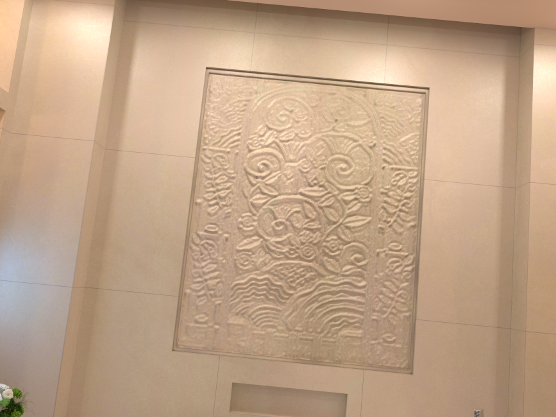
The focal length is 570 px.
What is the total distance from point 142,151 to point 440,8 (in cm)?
149

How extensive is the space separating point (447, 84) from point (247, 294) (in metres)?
1.37

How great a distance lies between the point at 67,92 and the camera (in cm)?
253

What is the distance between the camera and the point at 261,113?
8.87 ft

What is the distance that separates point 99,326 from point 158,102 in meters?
1.06

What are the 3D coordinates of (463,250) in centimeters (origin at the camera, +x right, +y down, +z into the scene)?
(85, 19, 259)

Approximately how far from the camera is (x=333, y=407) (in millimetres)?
2537

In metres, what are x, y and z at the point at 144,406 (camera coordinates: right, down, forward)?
(-0.58, 0.86, 2.50)

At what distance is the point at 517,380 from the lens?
2.44 metres

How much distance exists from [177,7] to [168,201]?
0.95 meters

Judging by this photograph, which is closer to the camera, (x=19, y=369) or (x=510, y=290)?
(x=19, y=369)

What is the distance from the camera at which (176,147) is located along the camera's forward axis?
8.71 ft

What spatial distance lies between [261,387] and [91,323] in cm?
81

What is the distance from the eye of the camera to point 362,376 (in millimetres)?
2517

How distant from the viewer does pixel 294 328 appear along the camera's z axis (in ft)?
8.44

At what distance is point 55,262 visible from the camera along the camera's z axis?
7.97 ft

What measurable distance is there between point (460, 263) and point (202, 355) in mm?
1226

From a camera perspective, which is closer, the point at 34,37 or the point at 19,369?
the point at 19,369

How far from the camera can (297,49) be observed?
272 cm

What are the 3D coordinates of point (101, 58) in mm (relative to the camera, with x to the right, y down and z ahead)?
(-798, -675, 2554)
